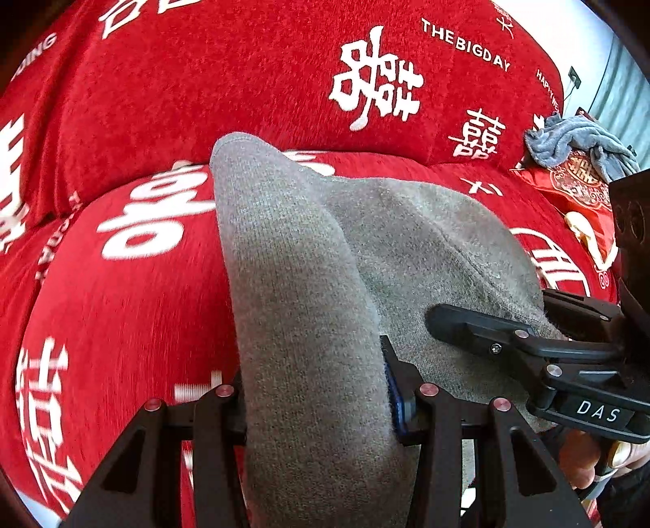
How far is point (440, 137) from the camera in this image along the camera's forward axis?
45.7cm

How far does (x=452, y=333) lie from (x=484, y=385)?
0.040 m

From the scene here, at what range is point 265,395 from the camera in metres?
0.069

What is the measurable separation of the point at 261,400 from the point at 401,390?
0.046m

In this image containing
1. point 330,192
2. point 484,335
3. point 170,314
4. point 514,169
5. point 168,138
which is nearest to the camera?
point 484,335

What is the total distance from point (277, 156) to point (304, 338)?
130 millimetres

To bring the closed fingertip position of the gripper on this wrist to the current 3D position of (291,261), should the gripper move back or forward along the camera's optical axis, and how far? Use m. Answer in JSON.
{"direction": "back", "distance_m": 0.033}

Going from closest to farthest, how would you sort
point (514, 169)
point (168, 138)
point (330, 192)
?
point (330, 192), point (168, 138), point (514, 169)

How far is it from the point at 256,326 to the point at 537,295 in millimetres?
162

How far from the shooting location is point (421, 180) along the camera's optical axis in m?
0.405

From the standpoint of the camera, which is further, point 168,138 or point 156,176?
point 156,176

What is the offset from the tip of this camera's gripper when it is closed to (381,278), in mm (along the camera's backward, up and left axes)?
(0, 34, -29)

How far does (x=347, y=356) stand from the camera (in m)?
0.080

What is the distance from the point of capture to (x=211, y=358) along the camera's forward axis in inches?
6.55

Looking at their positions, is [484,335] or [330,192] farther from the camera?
[330,192]

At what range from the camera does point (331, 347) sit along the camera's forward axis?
8.0 cm

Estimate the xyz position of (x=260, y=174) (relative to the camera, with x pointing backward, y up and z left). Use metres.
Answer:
(-0.133, 0.060, 0.039)

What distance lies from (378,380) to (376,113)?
1.419 feet

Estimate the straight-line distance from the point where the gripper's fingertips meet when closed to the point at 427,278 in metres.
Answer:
0.065

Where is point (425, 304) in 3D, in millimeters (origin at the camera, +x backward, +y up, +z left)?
(-125, -14, -52)

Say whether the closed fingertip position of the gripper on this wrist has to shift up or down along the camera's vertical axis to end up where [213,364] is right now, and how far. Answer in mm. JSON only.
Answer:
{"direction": "down", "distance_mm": 30}

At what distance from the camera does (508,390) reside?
105mm

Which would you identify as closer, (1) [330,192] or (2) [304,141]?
(1) [330,192]

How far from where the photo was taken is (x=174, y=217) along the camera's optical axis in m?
0.261

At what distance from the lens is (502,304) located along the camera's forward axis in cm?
11.4

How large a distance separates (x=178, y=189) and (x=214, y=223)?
0.399ft

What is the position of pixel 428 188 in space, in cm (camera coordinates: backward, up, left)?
(-17.0, 6.7, -7.7)
